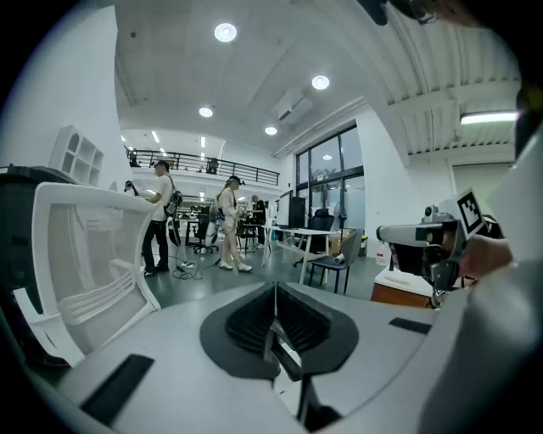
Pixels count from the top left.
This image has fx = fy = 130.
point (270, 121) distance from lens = 478 cm
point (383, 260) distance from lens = 232 cm
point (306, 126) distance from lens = 460 cm
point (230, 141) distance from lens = 541 cm
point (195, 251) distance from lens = 279 cm
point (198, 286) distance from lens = 138 cm
